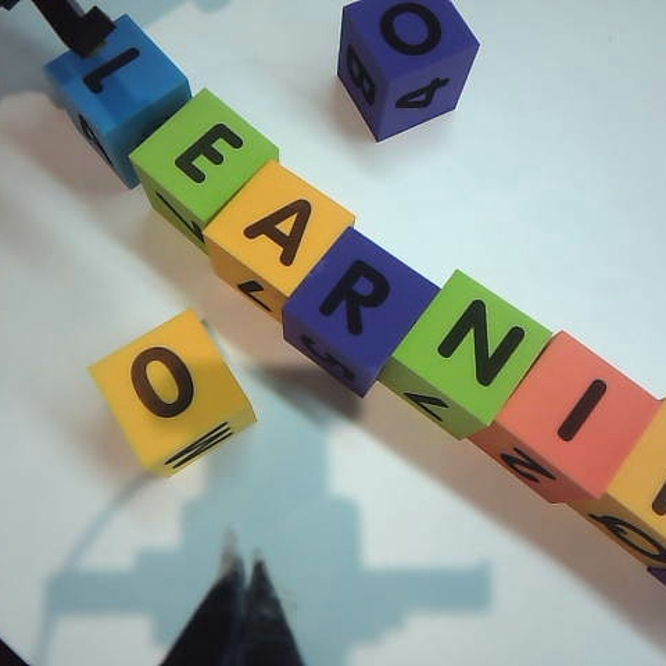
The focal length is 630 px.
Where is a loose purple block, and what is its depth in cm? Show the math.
Pixel: (407, 61)
Edge pixels: (341, 83), (469, 27)
Apparent size = √((469 - 341)² + (83 - 27)²) = 140 px
True size ≈ 7.3 cm
Distance = focal length · true size / apparent size = 630 · 7.3 / 140 = 32.9 cm
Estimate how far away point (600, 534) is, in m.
0.292
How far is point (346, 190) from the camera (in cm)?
33.7
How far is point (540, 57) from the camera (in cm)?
36.3
